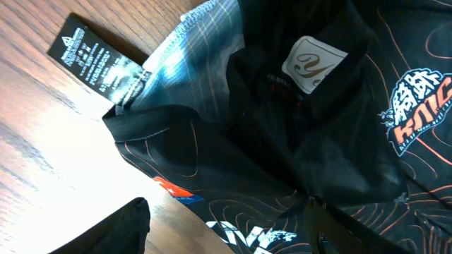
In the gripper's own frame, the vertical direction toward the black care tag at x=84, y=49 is up.
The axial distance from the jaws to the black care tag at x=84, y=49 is 7.4 cm.
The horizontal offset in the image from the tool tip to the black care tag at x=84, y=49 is 8.6 cm to the left.
